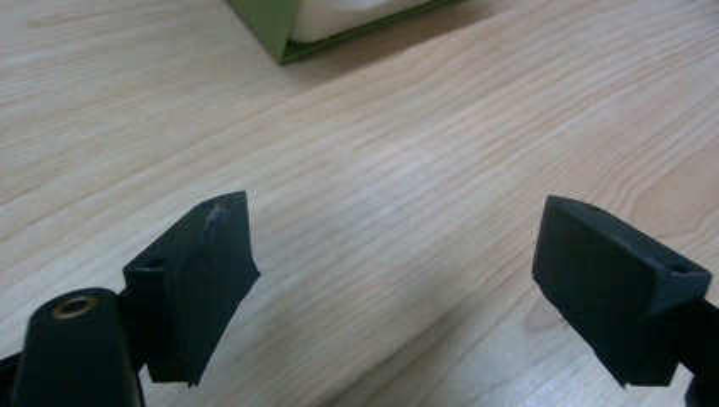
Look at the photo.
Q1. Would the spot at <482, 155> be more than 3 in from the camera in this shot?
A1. Yes

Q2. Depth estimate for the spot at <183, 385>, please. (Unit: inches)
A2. 3.8 in

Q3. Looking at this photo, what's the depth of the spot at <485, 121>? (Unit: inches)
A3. 6.5 in

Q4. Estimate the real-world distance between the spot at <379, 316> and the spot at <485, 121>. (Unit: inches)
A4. 4.0 in

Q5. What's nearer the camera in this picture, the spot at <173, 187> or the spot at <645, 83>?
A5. The spot at <173, 187>

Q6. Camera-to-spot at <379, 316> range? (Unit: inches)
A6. 4.6 in

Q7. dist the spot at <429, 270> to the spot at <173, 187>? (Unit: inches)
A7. 3.8 in

